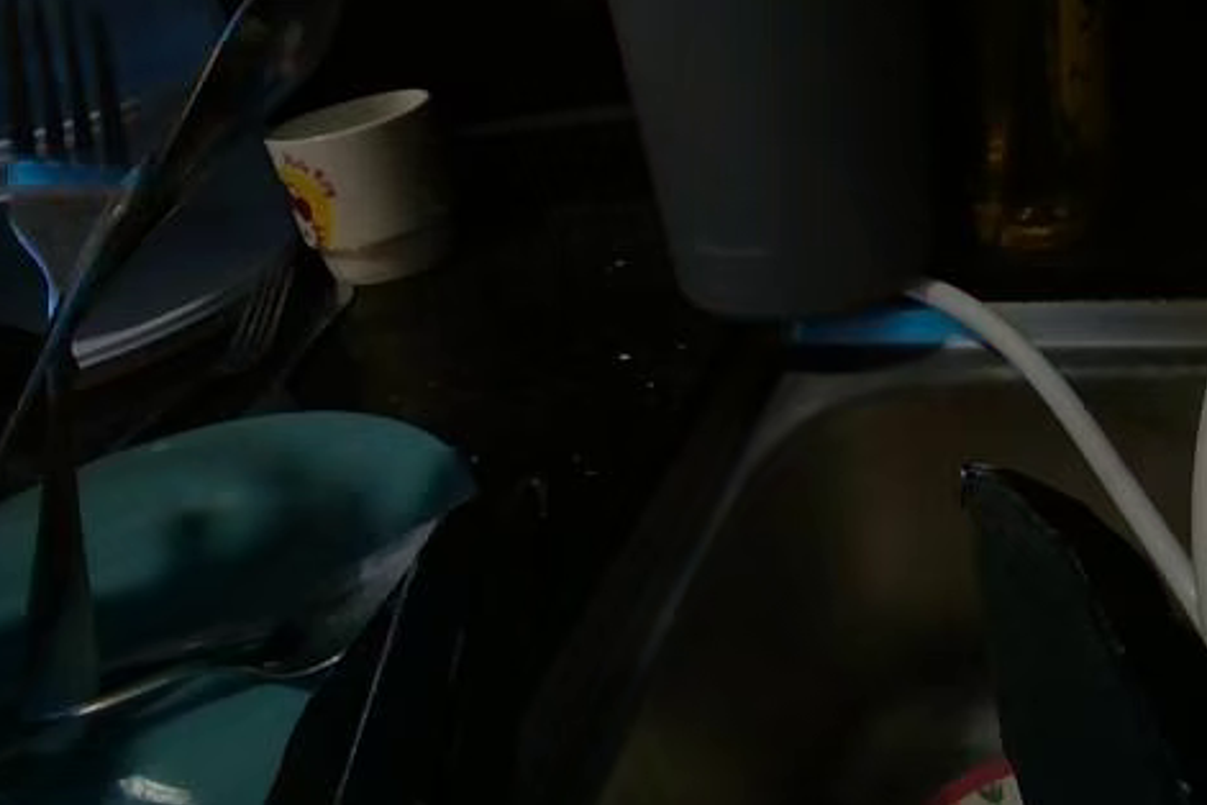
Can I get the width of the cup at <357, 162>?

Approximately 7.5 cm.

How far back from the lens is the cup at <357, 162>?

Roughly 50.2 cm.

